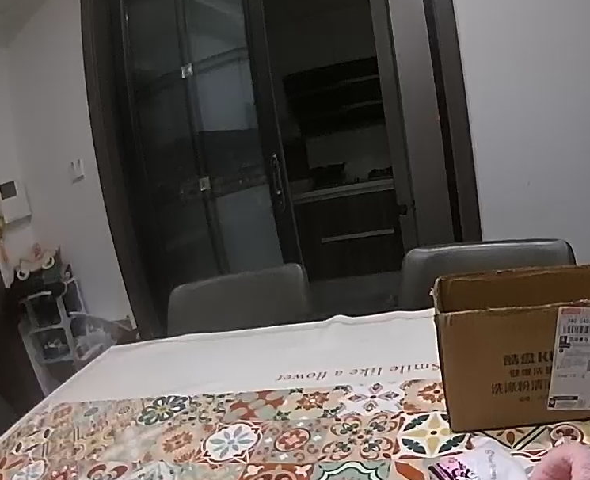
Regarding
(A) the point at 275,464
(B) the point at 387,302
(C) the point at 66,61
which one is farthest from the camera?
(B) the point at 387,302

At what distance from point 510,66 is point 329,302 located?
2290mm

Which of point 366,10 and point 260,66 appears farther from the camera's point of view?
point 366,10

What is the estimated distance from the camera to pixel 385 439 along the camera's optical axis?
538mm

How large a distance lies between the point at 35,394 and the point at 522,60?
255.9cm

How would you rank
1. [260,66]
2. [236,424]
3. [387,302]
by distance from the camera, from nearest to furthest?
[236,424] → [260,66] → [387,302]

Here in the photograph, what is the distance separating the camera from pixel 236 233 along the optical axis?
2.111 m

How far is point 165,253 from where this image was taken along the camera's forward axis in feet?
7.377

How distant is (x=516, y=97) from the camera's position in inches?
60.13

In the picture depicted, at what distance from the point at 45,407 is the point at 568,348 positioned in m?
1.003

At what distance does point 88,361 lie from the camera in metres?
2.059

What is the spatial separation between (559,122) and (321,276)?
104.38 inches

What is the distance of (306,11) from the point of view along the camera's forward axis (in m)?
3.750

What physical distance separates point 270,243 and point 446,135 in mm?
844

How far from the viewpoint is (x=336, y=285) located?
3797 millimetres

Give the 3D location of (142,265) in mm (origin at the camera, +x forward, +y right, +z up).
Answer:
(2259, -734, -90)

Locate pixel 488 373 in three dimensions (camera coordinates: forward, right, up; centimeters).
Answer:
(48.1, 20.8, -14.2)

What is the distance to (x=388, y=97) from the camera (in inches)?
76.69

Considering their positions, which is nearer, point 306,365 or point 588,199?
point 306,365

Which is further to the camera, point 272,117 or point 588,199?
point 272,117

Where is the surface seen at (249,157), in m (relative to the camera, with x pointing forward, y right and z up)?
(2.015, -0.196, 0.346)

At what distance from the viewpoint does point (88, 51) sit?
202.6 centimetres

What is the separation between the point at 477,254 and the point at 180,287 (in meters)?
0.699
